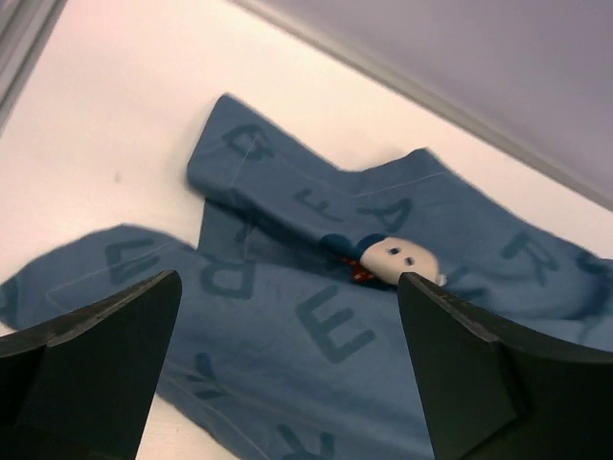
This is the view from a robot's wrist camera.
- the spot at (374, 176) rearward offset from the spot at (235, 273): 111 mm
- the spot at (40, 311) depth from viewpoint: 305 mm
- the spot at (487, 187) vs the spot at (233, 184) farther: the spot at (487, 187)
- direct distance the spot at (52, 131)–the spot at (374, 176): 329 mm
